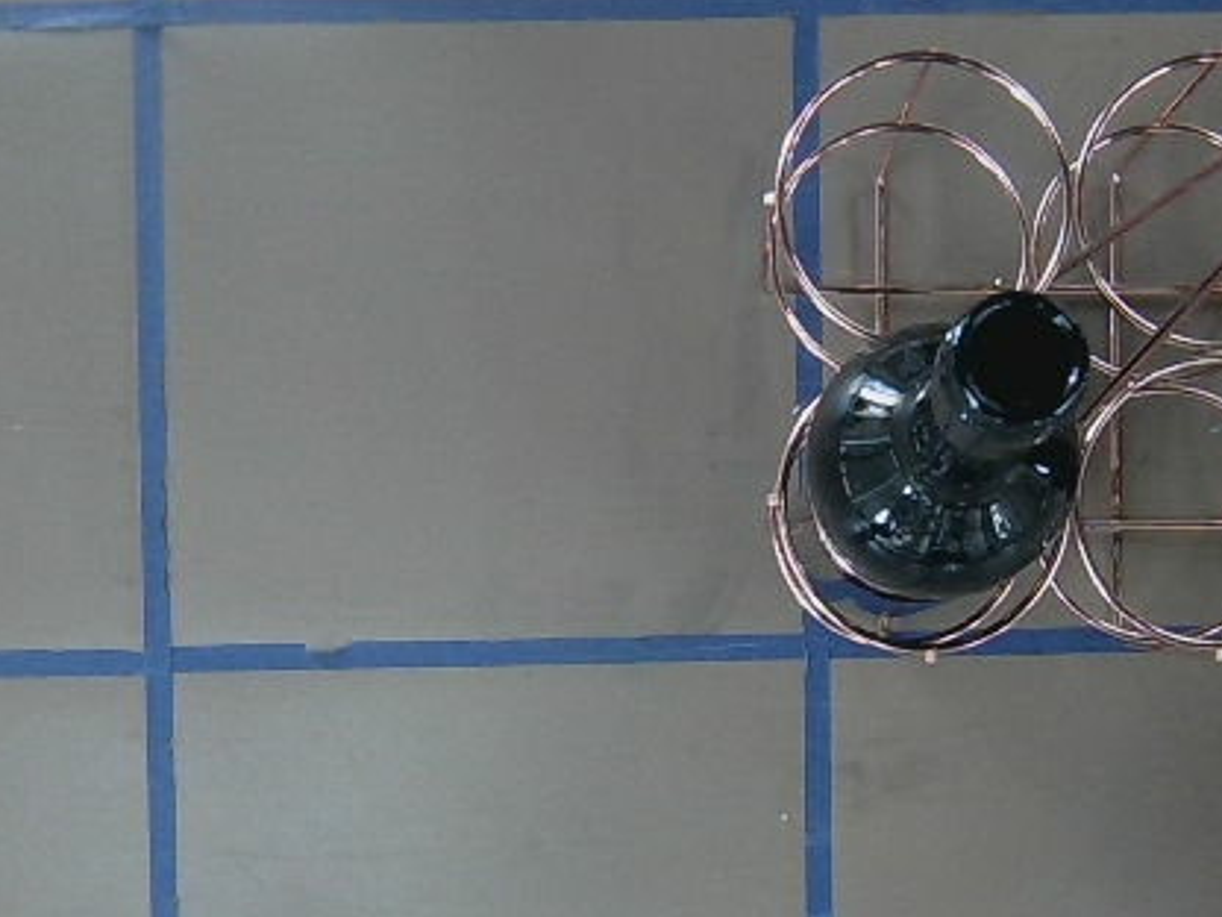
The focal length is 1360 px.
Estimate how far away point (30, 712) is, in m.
0.50
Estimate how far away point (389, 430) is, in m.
0.50
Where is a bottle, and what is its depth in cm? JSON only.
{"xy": [956, 509], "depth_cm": 33.4}
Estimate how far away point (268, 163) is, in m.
0.50
